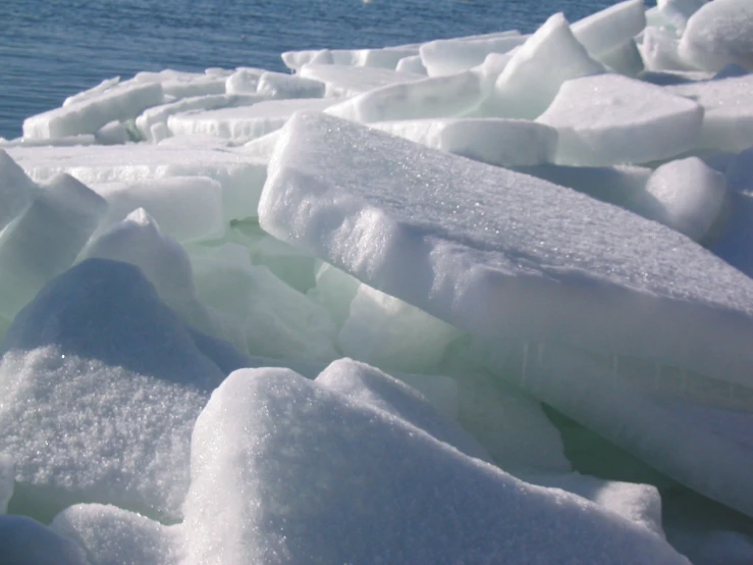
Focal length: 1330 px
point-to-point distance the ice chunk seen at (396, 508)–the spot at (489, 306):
0.4 m.
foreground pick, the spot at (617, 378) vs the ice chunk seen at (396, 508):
The ice chunk seen at (396, 508).
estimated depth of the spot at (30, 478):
1.7 m.
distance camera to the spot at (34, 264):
2.1 m.
